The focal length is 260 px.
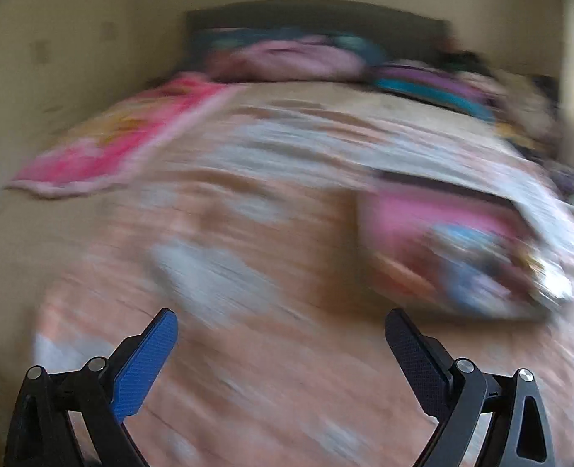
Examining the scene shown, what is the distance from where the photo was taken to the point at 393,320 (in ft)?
0.33

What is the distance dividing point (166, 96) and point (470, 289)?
121.8 cm

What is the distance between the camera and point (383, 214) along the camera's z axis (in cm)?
32.3

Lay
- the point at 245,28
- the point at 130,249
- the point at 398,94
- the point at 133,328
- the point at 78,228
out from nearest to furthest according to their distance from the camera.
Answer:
1. the point at 133,328
2. the point at 130,249
3. the point at 78,228
4. the point at 398,94
5. the point at 245,28

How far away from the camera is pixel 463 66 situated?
111.0 cm

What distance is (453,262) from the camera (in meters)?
0.22

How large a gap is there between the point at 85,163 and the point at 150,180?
0.28m

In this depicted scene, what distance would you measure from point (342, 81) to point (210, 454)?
4.555ft

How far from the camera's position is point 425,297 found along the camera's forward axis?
21.4 centimetres

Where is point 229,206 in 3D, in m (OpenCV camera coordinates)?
(-0.075, -0.035, 0.328)

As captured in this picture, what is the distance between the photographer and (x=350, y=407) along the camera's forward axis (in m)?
0.16

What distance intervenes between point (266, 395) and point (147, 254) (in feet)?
0.68

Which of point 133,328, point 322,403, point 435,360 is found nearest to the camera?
point 435,360

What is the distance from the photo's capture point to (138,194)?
0.36 m

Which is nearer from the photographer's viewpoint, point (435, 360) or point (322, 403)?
point (435, 360)

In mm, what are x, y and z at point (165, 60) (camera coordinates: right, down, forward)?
(-1183, -1737, 1899)

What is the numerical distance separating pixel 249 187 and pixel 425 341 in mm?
312

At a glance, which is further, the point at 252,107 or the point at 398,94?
the point at 398,94

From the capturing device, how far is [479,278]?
19.7cm

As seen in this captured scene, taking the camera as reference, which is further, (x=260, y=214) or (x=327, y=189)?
(x=327, y=189)

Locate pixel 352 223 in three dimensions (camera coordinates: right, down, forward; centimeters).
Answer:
(7.9, -1.3, 30.5)

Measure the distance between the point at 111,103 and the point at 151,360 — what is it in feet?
8.84

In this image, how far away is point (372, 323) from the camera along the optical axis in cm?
20.7
